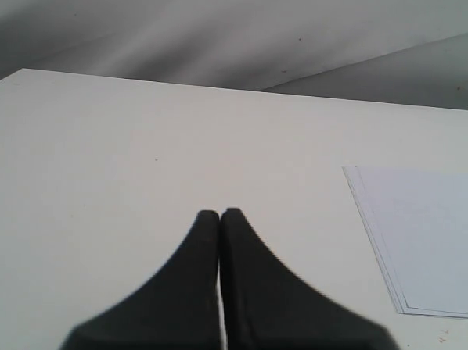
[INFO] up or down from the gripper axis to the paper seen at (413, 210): Down.
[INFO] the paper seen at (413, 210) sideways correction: Right 0.214 m.
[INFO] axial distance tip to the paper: 0.273 m.
